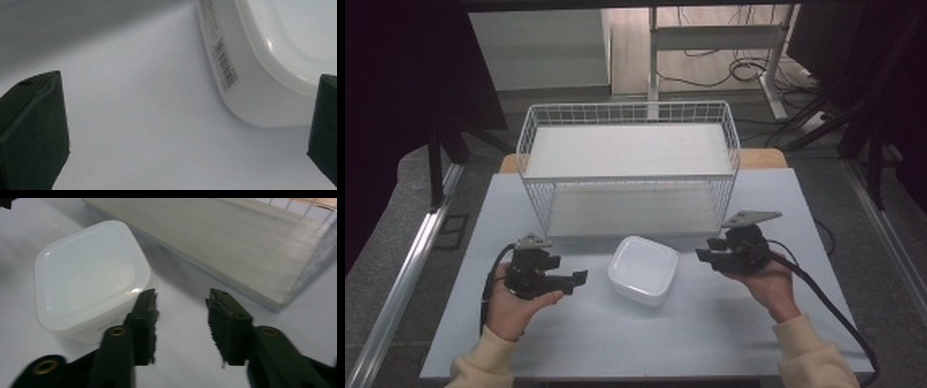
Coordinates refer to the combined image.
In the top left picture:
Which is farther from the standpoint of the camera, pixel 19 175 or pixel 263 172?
pixel 263 172

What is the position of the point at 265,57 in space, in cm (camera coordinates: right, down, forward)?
(4.0, -1.5, 15.3)

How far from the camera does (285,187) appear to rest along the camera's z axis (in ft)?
0.643

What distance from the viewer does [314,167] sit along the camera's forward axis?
205 mm

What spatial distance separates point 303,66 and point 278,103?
0.099 feet

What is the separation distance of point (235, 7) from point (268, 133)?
0.248 ft

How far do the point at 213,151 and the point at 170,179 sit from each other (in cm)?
2.9

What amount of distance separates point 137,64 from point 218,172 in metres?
0.075

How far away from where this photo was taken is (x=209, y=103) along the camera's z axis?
210mm

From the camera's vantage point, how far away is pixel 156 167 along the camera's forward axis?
185 mm

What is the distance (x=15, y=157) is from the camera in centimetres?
7.3

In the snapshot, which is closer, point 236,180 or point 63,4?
point 236,180

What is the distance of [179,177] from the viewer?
7.28 inches

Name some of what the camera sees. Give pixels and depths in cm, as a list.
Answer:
- container (331, 12): 17.2 cm

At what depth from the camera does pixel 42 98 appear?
8.8 centimetres

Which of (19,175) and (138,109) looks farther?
(138,109)

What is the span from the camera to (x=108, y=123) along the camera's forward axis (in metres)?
0.189

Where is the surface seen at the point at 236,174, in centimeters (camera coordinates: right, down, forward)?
(3.6, 4.2, 19.3)
